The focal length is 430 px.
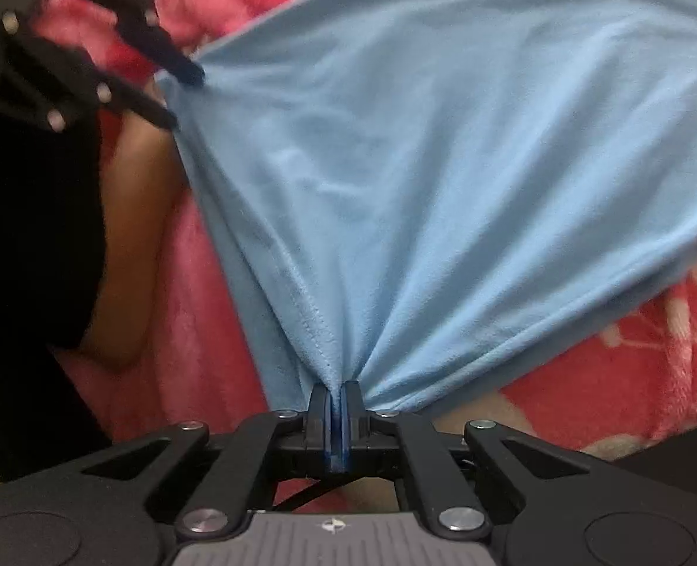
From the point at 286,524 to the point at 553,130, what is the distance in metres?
0.177

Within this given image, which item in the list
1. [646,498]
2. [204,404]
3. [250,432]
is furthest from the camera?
[204,404]

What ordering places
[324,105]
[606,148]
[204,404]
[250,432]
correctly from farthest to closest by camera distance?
[204,404] → [324,105] → [606,148] → [250,432]

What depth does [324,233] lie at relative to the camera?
0.599 feet

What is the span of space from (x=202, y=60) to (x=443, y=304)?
0.180m

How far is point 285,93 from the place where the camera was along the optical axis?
0.659 feet

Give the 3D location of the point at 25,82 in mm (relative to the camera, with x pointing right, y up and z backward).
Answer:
(-147, 93, -145)

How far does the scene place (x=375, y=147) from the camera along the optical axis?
0.618 feet

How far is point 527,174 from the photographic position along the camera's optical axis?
167 millimetres

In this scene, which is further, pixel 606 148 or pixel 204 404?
pixel 204 404

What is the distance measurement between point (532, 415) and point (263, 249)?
0.139 m

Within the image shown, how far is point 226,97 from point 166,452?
18.3 cm

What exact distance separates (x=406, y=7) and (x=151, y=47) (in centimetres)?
13.1

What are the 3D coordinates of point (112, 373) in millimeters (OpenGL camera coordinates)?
(-154, -59, -254)

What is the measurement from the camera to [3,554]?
0.118 ft

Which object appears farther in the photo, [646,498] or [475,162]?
[475,162]

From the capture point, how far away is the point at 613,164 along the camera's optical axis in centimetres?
15.9

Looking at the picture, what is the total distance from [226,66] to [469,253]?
0.155 metres

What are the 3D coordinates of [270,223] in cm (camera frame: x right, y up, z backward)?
(-3.2, 2.5, -18.1)

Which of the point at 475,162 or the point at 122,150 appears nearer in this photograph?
the point at 475,162

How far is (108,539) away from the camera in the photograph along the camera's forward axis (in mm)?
45

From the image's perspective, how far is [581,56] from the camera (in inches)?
6.50

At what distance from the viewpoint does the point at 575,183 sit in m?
0.164
